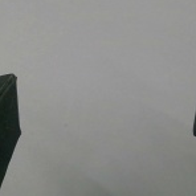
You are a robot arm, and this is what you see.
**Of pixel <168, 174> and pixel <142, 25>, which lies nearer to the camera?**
Pixel <168, 174>.

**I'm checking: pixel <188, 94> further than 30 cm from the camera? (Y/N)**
N.

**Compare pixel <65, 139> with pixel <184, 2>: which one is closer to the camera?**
Pixel <65, 139>.

